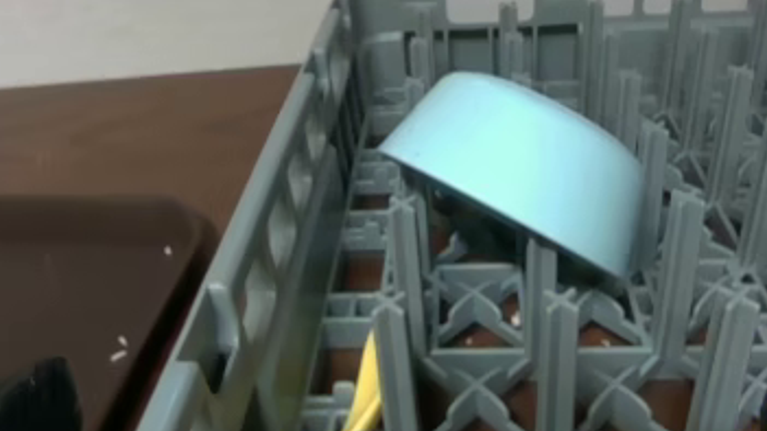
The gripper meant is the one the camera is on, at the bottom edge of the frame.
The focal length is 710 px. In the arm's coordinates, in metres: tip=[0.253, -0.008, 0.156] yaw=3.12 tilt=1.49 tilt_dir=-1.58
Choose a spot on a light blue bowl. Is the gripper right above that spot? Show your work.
Light blue bowl: at (518, 169)
Spot straight below the gripper: below the image
Error right in the image ≈ 0.033 m
Error up in the image ≈ 0.157 m
Image right, in the arm's axes = (cos(yaw), sin(yaw)) = (cos(3.12), sin(3.12)) = (-1.000, 0.022)
Image up, in the arm's axes = (-sin(yaw), cos(yaw)) = (-0.022, -1.000)
Move = error right × image right + error up × image up = 0.033 × (-1.000, 0.022) + 0.157 × (-0.022, -1.000) = (-0.036, -0.156) m
New position = tip + move = (0.253, -0.008) + (-0.036, -0.156) = (0.217, -0.164) m
Length of the move = √((-0.036)² + (-0.156)²) = 0.160 m
Lined up (within 0.02 m)? 0.160 ≥ 0.02, so no
